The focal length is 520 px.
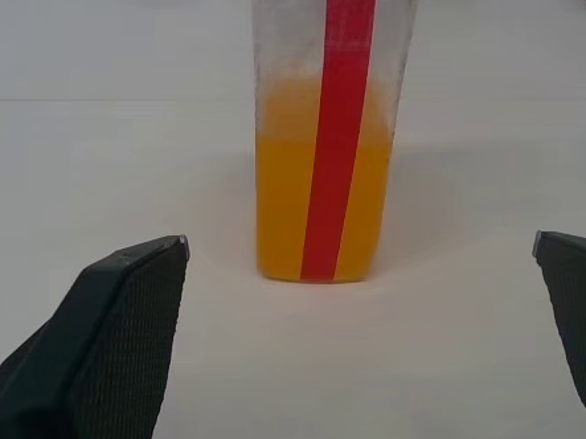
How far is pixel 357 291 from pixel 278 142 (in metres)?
0.064

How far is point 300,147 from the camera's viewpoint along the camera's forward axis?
0.158m

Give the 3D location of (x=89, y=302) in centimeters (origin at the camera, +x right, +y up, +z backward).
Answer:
(-2.7, -1.1, -7.2)

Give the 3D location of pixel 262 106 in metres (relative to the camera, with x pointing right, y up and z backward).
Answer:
(-0.009, 0.033, -0.153)

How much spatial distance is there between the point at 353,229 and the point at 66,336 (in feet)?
0.389

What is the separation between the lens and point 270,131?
0.156 m

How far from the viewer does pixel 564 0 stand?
1.681ft

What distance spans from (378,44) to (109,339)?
0.109 m

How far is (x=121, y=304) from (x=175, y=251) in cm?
2.6

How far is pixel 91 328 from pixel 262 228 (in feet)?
0.362

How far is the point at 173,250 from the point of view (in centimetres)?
9.7

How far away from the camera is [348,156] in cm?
15.9

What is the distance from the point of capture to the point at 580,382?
86 millimetres

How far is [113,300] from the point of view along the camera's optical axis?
72 mm

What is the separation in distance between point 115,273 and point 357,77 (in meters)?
0.095

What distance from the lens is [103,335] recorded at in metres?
0.067

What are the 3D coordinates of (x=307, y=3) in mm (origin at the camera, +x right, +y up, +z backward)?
(4, 57, -136)

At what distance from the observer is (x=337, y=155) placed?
15.9cm
